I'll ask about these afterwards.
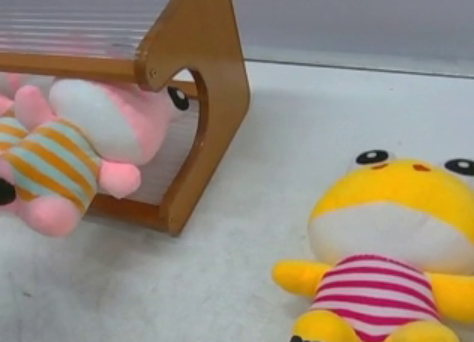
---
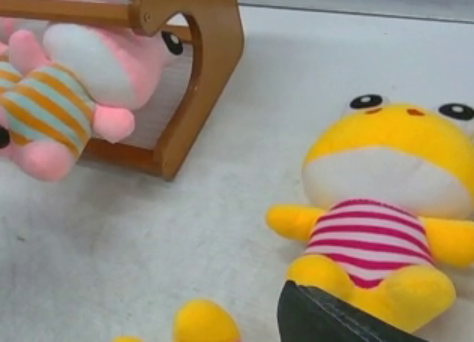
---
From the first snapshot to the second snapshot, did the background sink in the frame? no
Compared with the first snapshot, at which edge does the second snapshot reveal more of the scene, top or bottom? bottom
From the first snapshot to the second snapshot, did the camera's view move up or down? down
